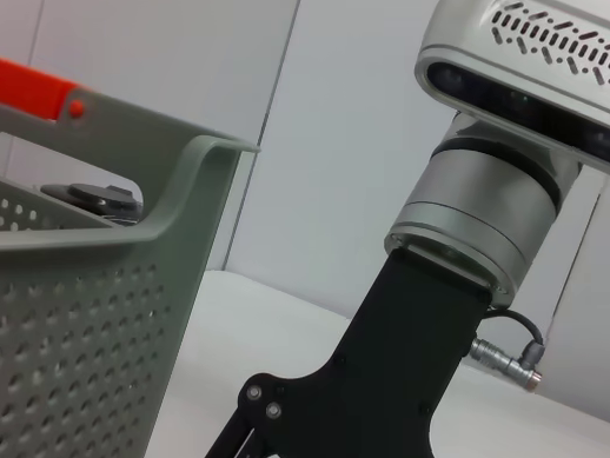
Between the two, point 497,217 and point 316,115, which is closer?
point 497,217

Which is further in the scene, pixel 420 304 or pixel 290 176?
pixel 290 176

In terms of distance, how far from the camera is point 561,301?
780mm

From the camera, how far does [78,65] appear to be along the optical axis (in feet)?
1.824

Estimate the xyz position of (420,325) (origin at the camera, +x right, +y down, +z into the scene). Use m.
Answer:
(0.042, 0.035, 0.262)

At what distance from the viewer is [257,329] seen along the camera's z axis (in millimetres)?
688

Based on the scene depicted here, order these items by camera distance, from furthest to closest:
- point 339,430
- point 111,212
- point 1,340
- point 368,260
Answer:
point 368,260
point 111,212
point 339,430
point 1,340

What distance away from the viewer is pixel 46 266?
8.34 inches

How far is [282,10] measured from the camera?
80.8 centimetres

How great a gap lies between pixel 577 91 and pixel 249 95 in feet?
2.010

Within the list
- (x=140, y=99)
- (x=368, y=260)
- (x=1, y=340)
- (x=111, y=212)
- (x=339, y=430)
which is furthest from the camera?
(x=368, y=260)

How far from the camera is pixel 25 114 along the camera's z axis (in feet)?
1.281

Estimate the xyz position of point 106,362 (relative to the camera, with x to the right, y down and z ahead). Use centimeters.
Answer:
(-7.3, 4.9, 26.4)

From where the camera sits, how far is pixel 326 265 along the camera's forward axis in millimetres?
855

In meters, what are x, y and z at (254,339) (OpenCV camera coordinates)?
(-0.046, 0.102, 0.655)

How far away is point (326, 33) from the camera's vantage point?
0.831 m

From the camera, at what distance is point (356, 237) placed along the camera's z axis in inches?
33.14

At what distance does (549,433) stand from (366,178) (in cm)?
34.0

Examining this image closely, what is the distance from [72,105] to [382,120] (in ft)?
1.612

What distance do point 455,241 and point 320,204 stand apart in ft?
1.953

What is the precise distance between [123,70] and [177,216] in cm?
38.4

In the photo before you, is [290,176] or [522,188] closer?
[522,188]

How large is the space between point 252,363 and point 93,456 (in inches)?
12.52
